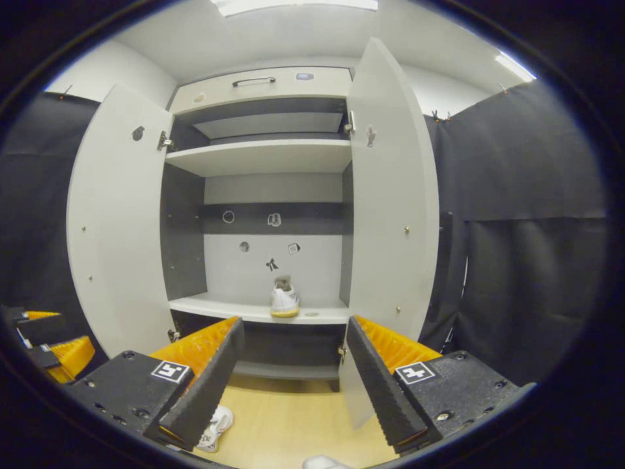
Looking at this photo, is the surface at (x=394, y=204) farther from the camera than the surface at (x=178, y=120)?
No.
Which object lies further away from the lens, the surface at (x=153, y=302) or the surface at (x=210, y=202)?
The surface at (x=210, y=202).
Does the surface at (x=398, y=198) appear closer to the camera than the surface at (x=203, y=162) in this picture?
Yes.
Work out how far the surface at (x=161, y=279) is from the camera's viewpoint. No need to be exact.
16 inches.
